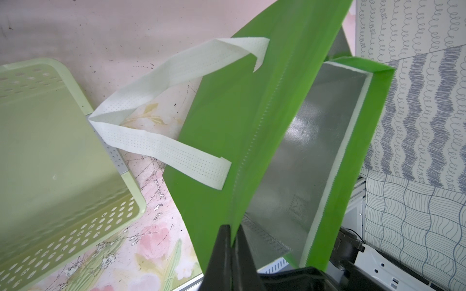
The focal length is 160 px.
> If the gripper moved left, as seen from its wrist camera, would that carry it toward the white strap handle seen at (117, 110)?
yes
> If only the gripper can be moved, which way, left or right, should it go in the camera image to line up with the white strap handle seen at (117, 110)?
left
